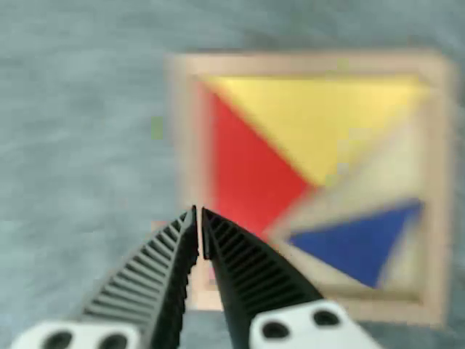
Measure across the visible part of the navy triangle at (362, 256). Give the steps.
Actual span ≈ 3.5 cm
Edges: (353, 219), (371, 286)
Span in the image = √((371 − 353)² + (286 − 219)²) = 69 px
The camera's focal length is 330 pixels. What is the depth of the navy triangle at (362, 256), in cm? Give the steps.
Distance = focal length × actual span ÷ span in the image = 330 × 3.5 ÷ 69 = 16.7 cm
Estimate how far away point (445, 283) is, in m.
0.165
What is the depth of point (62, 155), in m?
0.168
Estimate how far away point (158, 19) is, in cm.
15.9
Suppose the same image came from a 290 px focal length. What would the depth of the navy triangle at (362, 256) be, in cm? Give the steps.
Distance = focal length × actual span ÷ span in the image = 290 × 3.5 ÷ 69 = 14.7 cm
